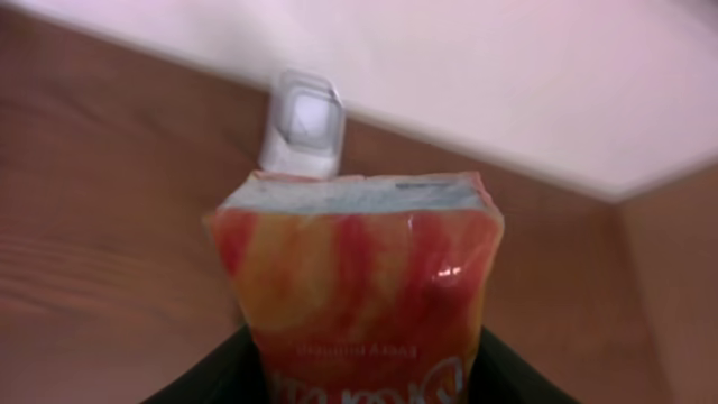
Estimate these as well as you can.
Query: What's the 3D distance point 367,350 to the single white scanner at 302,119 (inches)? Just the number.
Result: 16.3
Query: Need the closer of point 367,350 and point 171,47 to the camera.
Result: point 367,350
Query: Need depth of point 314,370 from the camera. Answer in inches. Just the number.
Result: 2.8
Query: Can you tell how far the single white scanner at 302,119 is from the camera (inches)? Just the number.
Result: 17.9
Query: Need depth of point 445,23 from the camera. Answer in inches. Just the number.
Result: 17.6
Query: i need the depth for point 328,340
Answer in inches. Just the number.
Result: 2.7
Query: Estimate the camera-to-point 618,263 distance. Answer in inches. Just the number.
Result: 29.1
